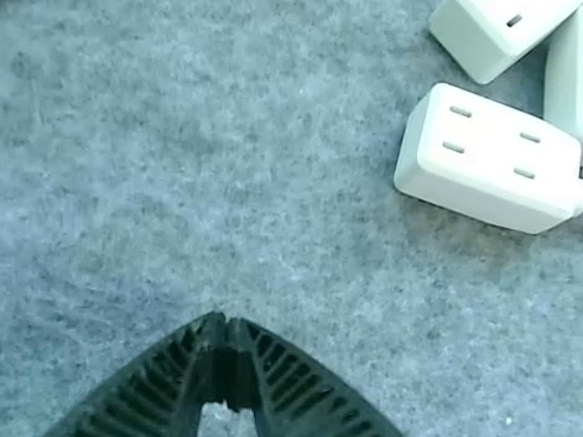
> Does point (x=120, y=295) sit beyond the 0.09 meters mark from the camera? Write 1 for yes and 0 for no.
1
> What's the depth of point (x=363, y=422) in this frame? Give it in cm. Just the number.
9.3
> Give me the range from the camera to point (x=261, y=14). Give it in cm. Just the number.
20.1
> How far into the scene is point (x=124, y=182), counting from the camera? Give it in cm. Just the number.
17.7
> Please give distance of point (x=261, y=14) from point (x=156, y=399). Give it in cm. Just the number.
14.8
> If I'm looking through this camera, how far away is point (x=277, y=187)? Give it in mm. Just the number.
186
